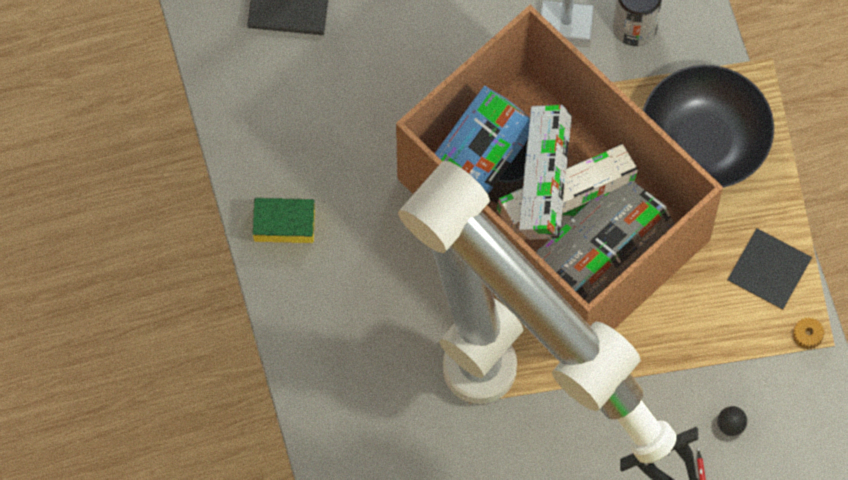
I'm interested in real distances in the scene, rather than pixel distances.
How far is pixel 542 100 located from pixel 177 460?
96.3cm

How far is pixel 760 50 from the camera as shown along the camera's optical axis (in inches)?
219.36

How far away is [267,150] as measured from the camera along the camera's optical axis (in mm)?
4780

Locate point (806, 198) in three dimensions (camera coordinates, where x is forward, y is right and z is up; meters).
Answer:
(5.483, 0.638, 0.069)

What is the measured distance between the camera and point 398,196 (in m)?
4.756

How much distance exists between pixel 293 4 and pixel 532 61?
369 millimetres

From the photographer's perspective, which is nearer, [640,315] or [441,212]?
[441,212]

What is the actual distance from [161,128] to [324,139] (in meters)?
0.799

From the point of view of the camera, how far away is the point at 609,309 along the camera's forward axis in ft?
14.951

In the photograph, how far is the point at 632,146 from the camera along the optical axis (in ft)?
15.353

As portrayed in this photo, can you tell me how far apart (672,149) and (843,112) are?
105.0 centimetres

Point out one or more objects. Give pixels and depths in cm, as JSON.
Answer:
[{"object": "sponge", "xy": [283, 220], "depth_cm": 470.7}, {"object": "ball", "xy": [732, 421], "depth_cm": 459.9}]

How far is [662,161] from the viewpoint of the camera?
15.166 ft

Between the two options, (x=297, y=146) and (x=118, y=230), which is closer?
(x=297, y=146)

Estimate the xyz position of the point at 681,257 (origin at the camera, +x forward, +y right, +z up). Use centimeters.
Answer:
(466.4, 36.5, -2.5)

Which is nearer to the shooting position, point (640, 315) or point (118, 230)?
point (640, 315)

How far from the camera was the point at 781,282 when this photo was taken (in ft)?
15.435

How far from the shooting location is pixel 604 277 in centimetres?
461.0
